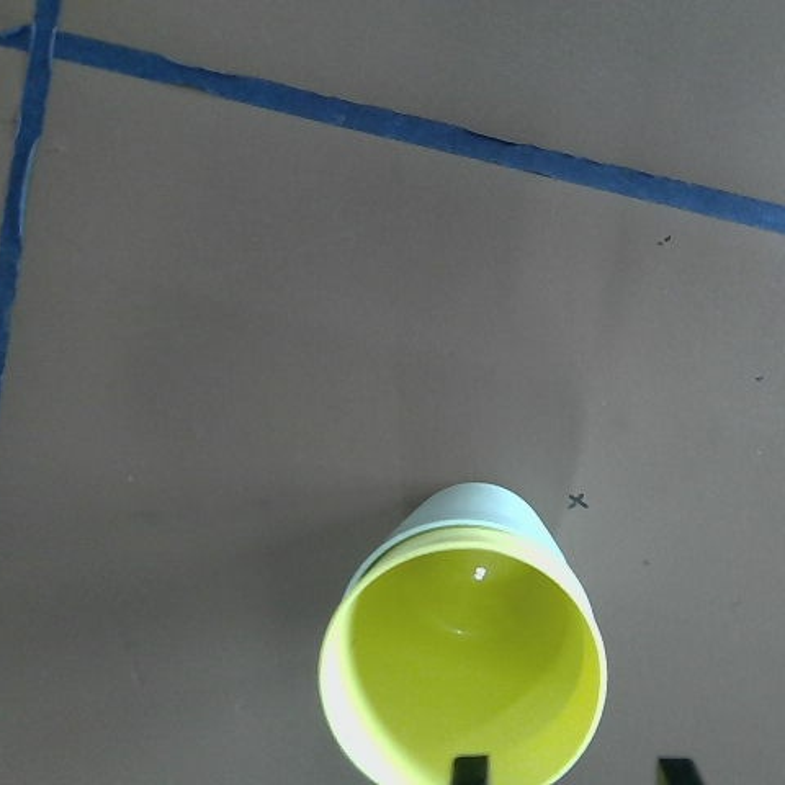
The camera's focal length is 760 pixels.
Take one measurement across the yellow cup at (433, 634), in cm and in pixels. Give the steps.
True size ~ 7.8 cm
Edges: (326, 634), (599, 634)
Size in pixels = 599 - 326 = 273 px
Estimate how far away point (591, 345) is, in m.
0.290
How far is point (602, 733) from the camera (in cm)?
31.3
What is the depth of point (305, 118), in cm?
27.9
